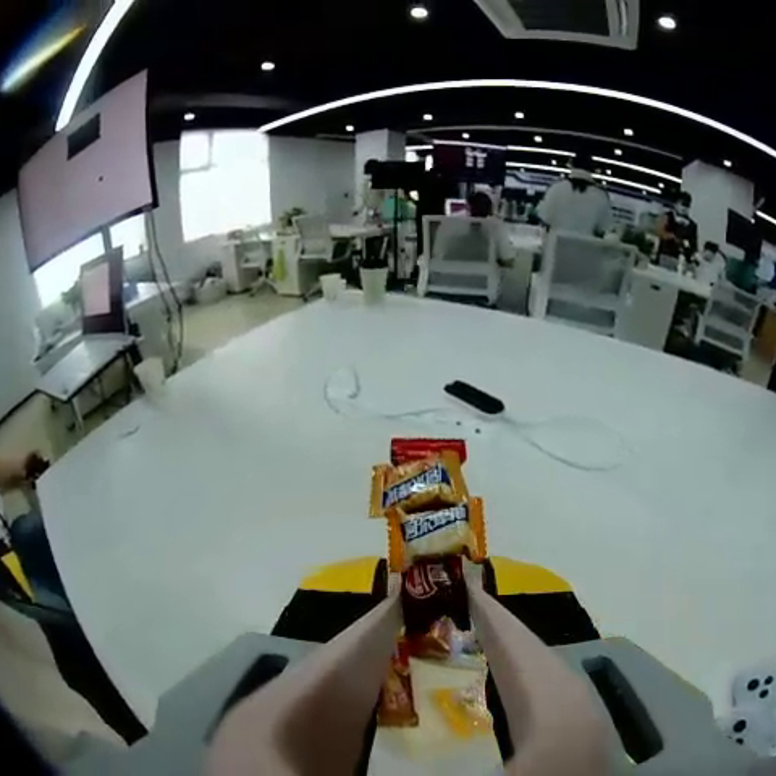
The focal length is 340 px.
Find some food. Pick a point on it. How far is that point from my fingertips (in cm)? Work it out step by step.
Where the fingertips would meet: pixel (463, 538), depth ≈ 12.8 cm
Food: pixel (427, 484), depth ≈ 13.8 cm
Forward = object depth − fingertip depth = 13.8 − 12.8 = 1.0 cm
Right of the fingertips ≈ -1.4 cm
Down from the fingertips ≈ -2.0 cm
Straight-line distance = √(forward² + right² + down²) = √(1.0² + (-1.4)² + (-2.0)²) = 2.6 cm
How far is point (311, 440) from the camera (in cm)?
49.3
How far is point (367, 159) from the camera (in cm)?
478.3
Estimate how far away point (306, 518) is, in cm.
37.4
